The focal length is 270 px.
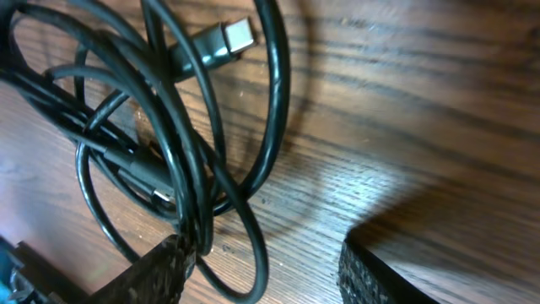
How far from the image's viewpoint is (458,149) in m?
0.07

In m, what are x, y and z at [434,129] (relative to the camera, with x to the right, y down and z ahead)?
(0.041, -0.005, 0.067)

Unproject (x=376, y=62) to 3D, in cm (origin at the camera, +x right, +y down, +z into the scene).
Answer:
(2.7, -2.1, 6.7)

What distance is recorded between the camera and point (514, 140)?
0.06m

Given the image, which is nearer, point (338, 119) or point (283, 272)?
point (338, 119)

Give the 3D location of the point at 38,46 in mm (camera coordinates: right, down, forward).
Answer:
(-120, -54, 141)

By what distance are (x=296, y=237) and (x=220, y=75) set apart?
6.8cm

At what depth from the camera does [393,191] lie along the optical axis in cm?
8.0

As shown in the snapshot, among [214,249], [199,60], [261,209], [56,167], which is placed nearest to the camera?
[199,60]

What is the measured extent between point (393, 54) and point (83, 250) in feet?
1.04

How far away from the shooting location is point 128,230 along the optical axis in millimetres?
188

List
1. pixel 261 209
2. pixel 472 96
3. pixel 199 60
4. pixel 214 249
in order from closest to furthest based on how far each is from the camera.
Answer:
1. pixel 472 96
2. pixel 199 60
3. pixel 261 209
4. pixel 214 249

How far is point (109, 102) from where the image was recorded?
104mm

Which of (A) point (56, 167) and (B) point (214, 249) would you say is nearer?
(B) point (214, 249)

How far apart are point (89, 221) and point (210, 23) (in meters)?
0.21

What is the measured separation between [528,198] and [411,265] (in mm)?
39

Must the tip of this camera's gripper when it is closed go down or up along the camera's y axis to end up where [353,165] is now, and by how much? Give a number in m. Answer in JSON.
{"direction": "up", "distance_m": 0.031}

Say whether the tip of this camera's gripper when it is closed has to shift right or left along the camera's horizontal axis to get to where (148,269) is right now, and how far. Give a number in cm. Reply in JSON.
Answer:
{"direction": "left", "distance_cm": 3.0}

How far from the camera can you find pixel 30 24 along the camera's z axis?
0.444 feet

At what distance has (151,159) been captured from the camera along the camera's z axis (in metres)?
0.11

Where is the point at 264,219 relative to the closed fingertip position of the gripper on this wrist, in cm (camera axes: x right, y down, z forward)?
(-0.1, -0.7, 1.8)

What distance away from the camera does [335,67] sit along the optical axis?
0.236ft

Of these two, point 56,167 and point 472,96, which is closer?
point 472,96

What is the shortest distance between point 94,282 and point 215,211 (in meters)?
0.30

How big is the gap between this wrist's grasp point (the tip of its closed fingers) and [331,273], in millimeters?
32

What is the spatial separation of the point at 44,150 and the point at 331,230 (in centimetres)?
21.5

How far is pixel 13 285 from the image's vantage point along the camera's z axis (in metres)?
0.38
